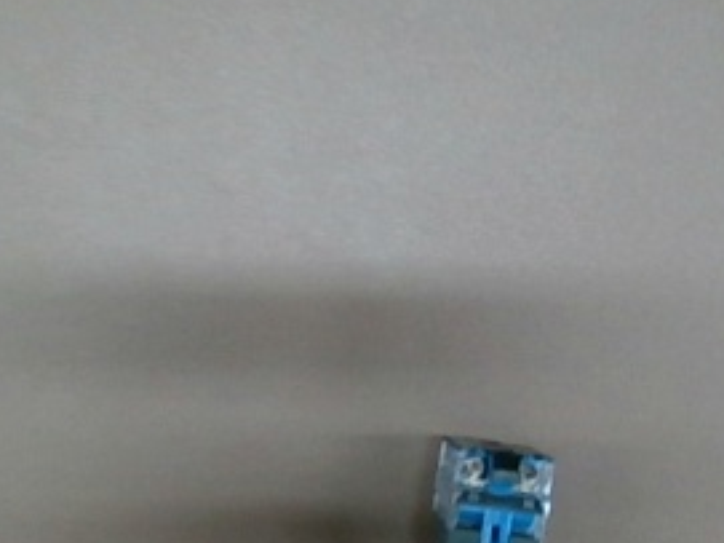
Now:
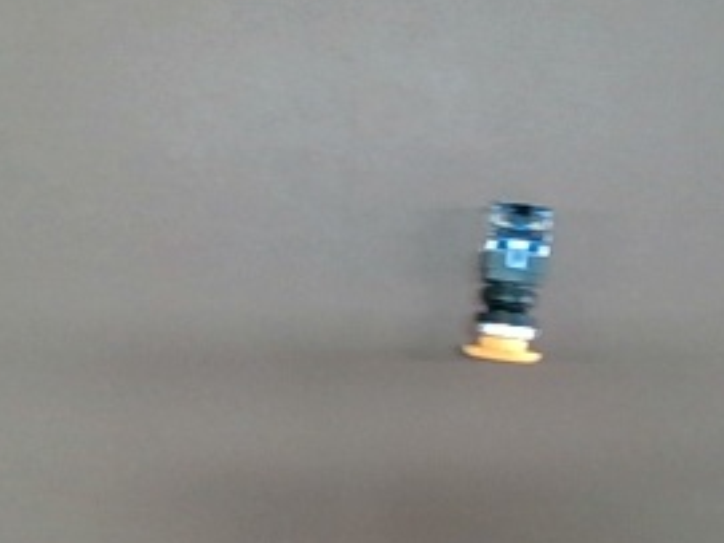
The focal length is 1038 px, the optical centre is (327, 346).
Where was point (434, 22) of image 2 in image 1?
[363, 137]
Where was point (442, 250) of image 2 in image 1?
[366, 498]
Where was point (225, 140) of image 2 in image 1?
[16, 314]
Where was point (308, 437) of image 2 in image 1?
out of view
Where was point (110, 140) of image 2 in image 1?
out of view
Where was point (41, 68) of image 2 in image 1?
out of view
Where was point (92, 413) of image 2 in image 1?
out of view
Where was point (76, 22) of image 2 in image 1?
out of view
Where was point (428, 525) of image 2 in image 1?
out of view
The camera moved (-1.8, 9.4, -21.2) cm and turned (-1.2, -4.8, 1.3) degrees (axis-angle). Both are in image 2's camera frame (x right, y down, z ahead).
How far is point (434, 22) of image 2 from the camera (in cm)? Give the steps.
Same point in image 1: (363, 137)
Lens distortion: small
Without the rotation = (363, 137) rotated by (1.2, 4.8, -1.3) degrees = (446, 111)
Shift in y = 111 − 22 = 89 px
Pixels from centre = 111 − 346 = -235 px
Depth = (focal length × move down − pixels from centre × move ahead) ÷ shift = (1038 × 9.4 − (-235) × (-21.2)) ÷ 89 = (9757.2 − 4982) ÷ 89 = 4775.2 ÷ 89 = 53.7 cm
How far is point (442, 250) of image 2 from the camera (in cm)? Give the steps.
Same point in image 1: (366, 498)
Lens distortion: small
Without the rotation = (366, 498) rotated by (1.2, 4.8, -1.3) degrees = (457, 475)
Shift in y = 475 − 250 = 225 px
Pixels from centre = 475 − 346 = 129 px
Depth = (focal length × move down − pixels from centre × move ahead) ÷ shift = (1038 × 9.4 − 129 × (-21.2)) ÷ 225 = (9757.2 − (-2734.8)) ÷ 225 = 12492 ÷ 225 = 55.5 cm
